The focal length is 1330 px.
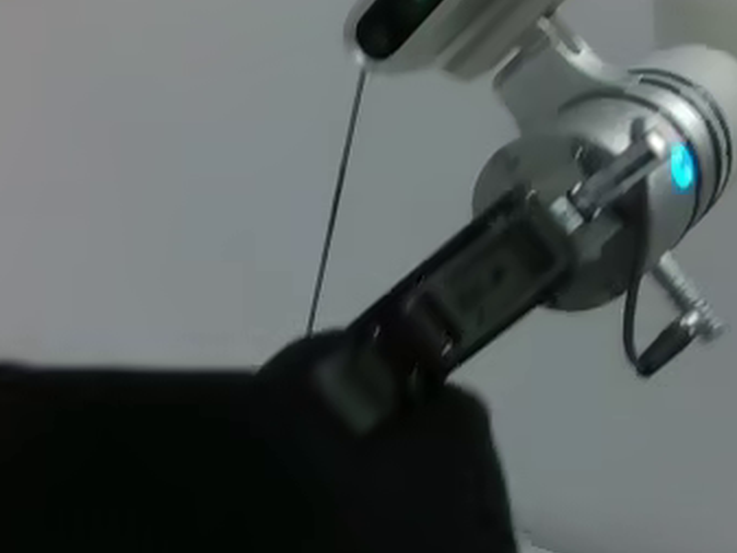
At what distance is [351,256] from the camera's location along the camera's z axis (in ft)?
2.82

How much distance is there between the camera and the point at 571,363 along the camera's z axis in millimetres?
848

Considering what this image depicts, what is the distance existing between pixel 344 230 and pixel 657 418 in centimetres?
23.0

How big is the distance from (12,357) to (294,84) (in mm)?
273

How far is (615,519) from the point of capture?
854mm

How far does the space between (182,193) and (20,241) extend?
0.12 m

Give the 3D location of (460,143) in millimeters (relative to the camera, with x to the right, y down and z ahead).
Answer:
(57, -83, 839)

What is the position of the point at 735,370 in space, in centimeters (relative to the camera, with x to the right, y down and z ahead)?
(22.6, 5.9, 83.4)

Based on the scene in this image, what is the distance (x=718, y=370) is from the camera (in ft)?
2.74

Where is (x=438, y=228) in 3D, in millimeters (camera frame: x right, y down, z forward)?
(44, -30, 846)

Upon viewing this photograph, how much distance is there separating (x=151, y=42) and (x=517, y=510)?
383mm

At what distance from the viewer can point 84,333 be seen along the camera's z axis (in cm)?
89.7

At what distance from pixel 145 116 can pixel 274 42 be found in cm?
9.8

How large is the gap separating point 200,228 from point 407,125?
15.2cm

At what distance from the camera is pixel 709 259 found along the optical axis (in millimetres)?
829

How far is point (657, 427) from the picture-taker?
2.772 ft

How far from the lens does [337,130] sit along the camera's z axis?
2.787 feet

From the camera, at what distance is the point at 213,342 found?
0.88 metres
